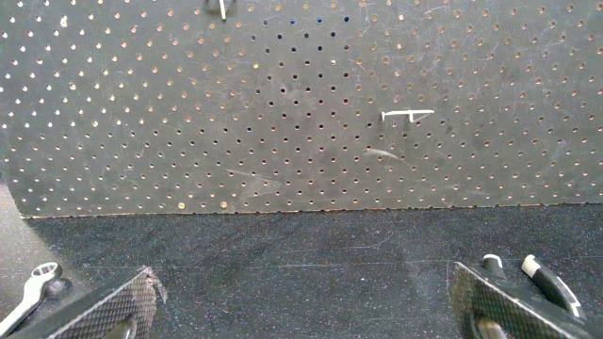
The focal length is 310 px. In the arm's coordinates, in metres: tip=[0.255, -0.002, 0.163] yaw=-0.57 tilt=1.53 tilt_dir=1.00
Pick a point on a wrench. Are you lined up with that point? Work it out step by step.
Wrench: at (30, 289)
Going straight down, the gripper lands: below the picture
Error right in the picture ≈ -0.259 m
Error up in the picture ≈ 0.112 m
Picture right, in the arm's axes = (cos(yaw), sin(yaw)) = (cos(-0.57), sin(-0.57)) = (0.842, -0.540)
Picture up, in the arm's axes = (-sin(yaw), cos(yaw)) = (0.540, 0.842)
Move = error right × picture right + error up × picture up = -0.259 × (0.842, -0.540) + 0.112 × (0.540, 0.842) = (-0.158, 0.234) m
Target = tip + move = (0.255, -0.002) + (-0.158, 0.234) = (0.097, 0.232) m
Length of the move = √((-0.158)² + 0.234²) = 0.282 m
Lined up (within 0.02 m)? 0.282 ≥ 0.02, so no
